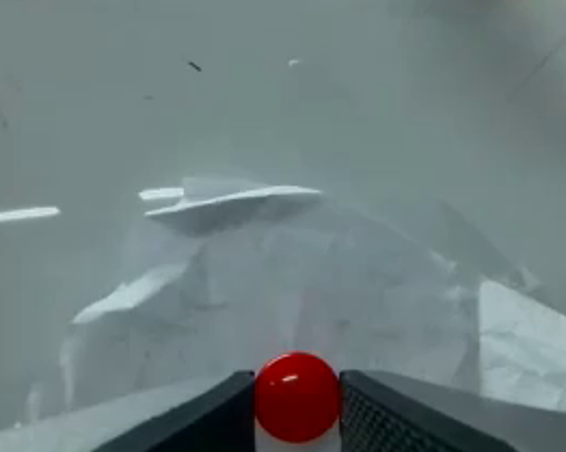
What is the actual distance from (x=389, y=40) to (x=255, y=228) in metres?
0.201

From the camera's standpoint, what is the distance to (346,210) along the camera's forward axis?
0.178m

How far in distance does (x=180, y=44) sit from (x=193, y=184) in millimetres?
116

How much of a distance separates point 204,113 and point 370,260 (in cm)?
13.1

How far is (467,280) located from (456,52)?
209mm

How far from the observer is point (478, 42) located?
26.3 centimetres

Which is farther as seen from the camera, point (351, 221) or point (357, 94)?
point (357, 94)

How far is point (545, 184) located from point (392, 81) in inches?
5.75

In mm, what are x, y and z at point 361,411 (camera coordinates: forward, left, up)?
(86, -23, -54)

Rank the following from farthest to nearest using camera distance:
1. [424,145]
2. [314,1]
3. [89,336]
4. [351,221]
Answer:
[314,1]
[424,145]
[351,221]
[89,336]

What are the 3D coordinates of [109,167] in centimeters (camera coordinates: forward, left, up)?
(17.2, 9.9, 3.3)

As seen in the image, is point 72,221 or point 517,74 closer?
point 72,221

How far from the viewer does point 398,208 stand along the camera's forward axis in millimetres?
183

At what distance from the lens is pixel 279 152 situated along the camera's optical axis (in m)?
0.186

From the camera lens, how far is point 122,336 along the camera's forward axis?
0.462ft

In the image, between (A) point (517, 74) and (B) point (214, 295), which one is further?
(A) point (517, 74)

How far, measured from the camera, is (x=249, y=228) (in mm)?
166

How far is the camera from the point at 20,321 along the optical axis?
13.9cm

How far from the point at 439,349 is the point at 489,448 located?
0.116 meters

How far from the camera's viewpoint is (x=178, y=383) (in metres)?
0.142

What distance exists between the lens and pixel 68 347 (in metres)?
0.137

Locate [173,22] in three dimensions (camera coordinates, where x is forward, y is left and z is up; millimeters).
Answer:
(218, 84, 154)

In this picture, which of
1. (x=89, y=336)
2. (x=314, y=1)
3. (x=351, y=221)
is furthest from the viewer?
(x=314, y=1)
